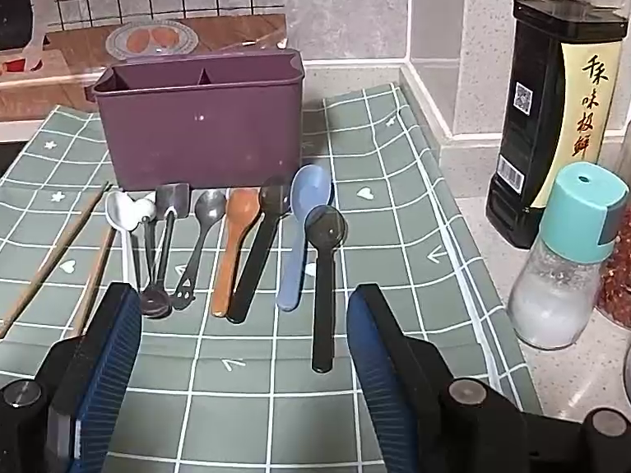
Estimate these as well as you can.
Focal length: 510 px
### Before I do anything, I need to know how wide the purple two-compartment utensil holder at (197, 119) is.
18 cm

### Please estimate how far the purple two-compartment utensil holder at (197, 119) lies from the soy sauce bottle at (573, 4).
32 cm

### Which would the camera see as farther away: the purple two-compartment utensil holder at (197, 119) or the soy sauce bottle at (573, 4)?
The purple two-compartment utensil holder

